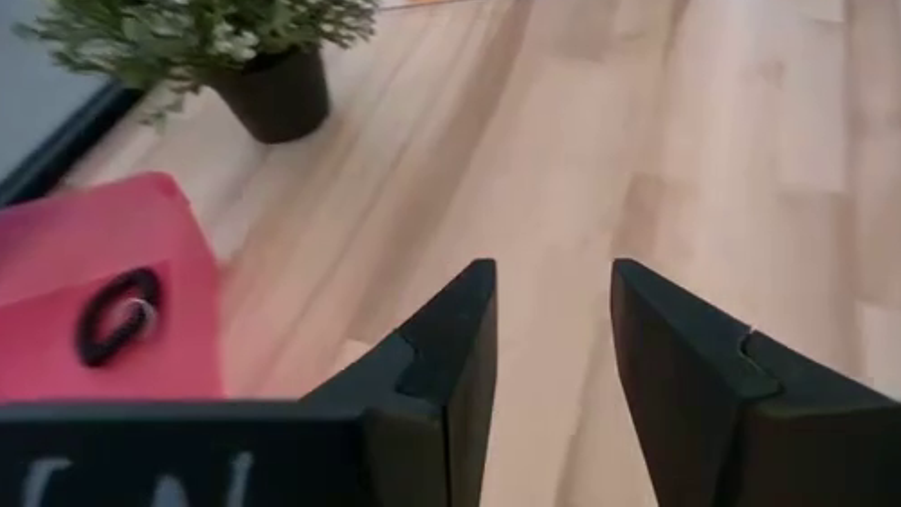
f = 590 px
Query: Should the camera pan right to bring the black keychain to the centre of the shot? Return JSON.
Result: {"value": "no"}
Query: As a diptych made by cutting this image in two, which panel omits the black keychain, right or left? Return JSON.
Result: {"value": "right"}
